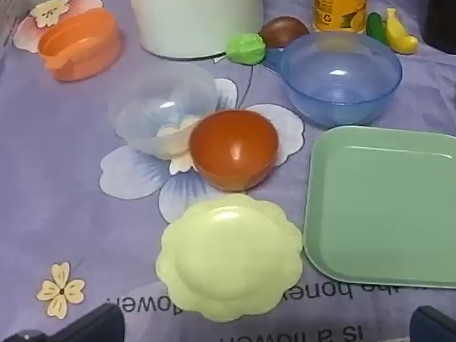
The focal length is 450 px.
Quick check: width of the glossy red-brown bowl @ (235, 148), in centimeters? It measures about 6.4 cm.
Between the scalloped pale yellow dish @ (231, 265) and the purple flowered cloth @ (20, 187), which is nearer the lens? The scalloped pale yellow dish is the nearer one.
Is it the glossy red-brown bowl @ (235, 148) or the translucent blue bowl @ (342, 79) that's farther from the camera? The translucent blue bowl is deeper.
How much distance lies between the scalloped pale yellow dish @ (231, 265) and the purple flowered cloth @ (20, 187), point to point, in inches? Roughly 8.1 in.
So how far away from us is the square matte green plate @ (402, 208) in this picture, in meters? Estimated at 0.316 m.
